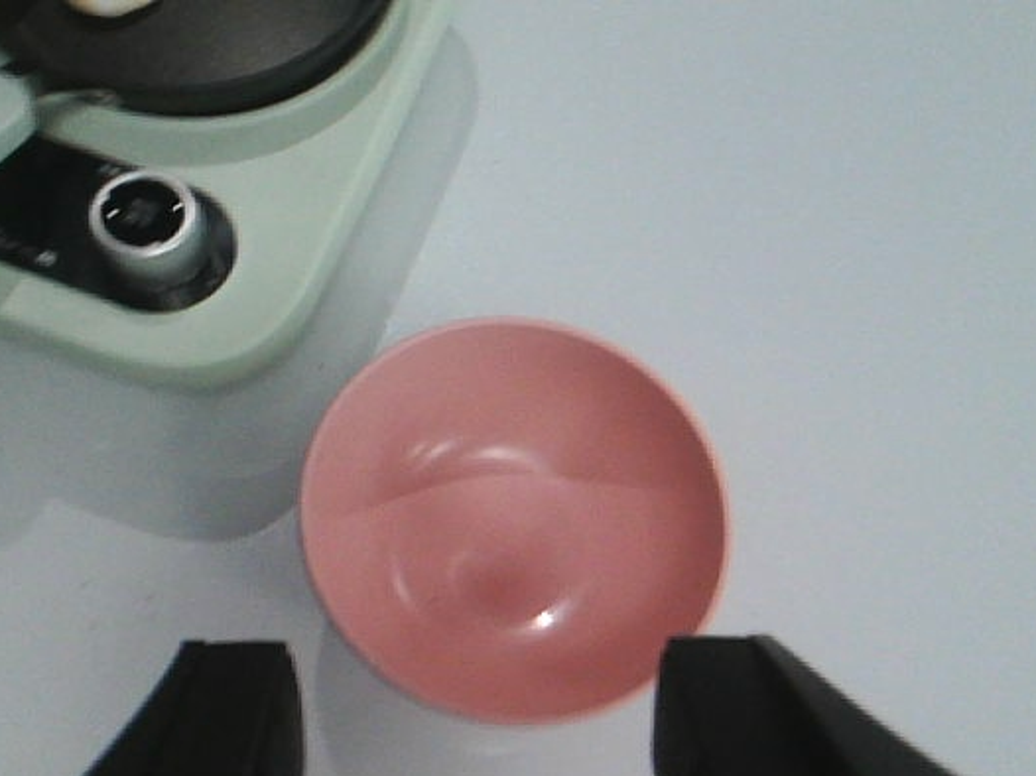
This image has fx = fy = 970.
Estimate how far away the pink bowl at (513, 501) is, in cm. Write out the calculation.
Physical size ≈ 13.1 cm
Edges: (370, 661), (653, 379)
Apparent size = sqrt((653 - 370)^2 + (661 - 379)^2) = 400 px
Distance from the camera = focal length * physical size / apparent size = 970 * 13.1 / 400 = 31.8 cm
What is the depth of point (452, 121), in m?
0.42
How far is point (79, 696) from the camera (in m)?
0.33
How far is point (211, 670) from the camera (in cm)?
10.6
